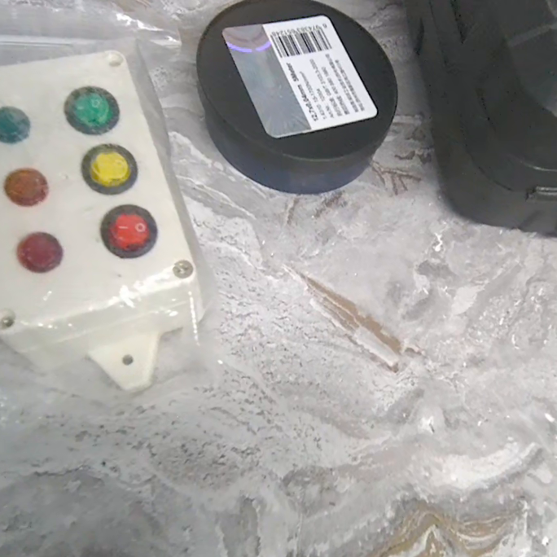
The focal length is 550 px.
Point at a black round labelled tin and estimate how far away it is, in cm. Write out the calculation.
Location: (312, 162)
Edge pixels: (200, 94), (396, 94)
Size in pixels = 396 − 200 = 196 px
True size ≈ 8.0 cm
Depth = focal length × true size / size in pixels = 550 × 8.0 / 196 = 22.4 cm
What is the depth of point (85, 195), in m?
0.166
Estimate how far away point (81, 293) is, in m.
0.157
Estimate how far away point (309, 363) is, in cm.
20.4
